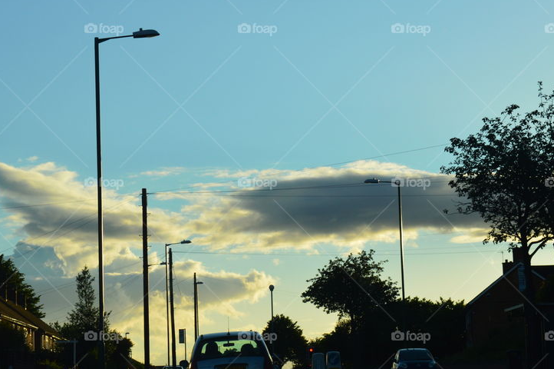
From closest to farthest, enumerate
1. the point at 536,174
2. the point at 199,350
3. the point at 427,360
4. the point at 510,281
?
the point at 199,350 < the point at 536,174 < the point at 427,360 < the point at 510,281

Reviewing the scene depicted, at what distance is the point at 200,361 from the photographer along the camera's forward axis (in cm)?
1921

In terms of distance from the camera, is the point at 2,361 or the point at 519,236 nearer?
the point at 519,236

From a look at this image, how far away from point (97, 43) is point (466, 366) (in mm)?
33419

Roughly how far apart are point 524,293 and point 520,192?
392cm

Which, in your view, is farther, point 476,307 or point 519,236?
point 476,307

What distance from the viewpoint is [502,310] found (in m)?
74.9

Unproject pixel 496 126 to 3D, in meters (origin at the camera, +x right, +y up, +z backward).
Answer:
(6.63, 1.75, -27.55)

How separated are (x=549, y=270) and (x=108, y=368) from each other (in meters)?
37.9

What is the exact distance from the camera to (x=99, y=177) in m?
30.4

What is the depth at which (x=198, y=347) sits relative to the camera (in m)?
19.6

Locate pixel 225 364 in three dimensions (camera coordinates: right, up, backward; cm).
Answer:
(-109, -379, -1895)

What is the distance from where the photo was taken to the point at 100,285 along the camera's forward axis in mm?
30043

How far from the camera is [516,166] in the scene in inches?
1071

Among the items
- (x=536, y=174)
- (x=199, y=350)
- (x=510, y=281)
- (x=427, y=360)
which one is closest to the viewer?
(x=199, y=350)

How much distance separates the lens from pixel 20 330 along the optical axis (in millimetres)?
61718

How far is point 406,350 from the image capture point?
4008 centimetres

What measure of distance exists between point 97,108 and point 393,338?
3185 cm

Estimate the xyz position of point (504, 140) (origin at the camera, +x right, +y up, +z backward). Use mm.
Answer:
(6832, 1324, -27446)

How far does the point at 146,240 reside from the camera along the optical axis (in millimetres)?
42260

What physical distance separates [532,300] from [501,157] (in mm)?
4589

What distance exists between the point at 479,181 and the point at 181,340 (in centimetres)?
3036

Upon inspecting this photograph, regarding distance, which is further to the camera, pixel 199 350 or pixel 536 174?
pixel 536 174
